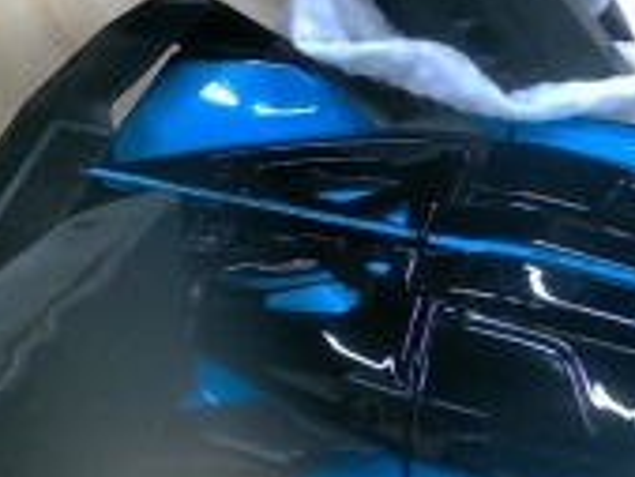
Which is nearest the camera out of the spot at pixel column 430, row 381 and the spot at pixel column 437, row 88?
The spot at pixel column 430, row 381.
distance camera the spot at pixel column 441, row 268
~9.1 cm.
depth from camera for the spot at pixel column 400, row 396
~9.0 cm.
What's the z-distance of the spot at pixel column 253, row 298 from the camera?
~10.0 cm.
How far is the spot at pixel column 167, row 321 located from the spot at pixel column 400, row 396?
~2.6 cm.
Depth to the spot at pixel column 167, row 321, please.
~8.0 cm.
